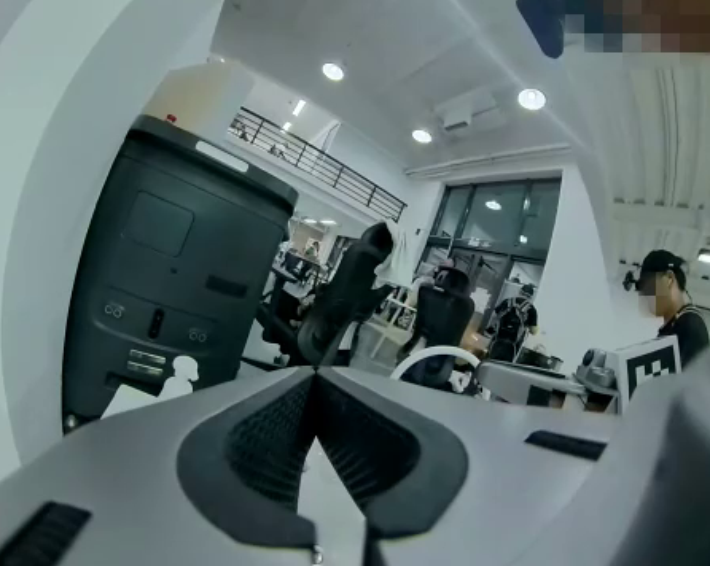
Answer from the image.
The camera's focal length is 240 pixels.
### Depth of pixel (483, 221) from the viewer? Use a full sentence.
Pixel (483, 221) lies at roughly 5.50 meters from the camera.

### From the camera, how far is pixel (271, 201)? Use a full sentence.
From where the picture was taken, pixel (271, 201) is about 0.59 meters away.

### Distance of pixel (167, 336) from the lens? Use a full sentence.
From where the picture was taken, pixel (167, 336) is about 0.52 meters away.

